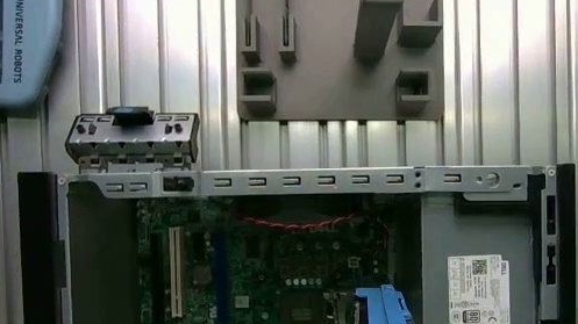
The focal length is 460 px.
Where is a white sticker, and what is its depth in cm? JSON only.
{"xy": [478, 308], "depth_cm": 31.6}
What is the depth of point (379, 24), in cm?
37.1
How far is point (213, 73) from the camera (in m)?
0.459
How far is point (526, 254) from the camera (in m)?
0.316
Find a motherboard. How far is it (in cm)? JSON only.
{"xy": [279, 297], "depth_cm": 45.0}
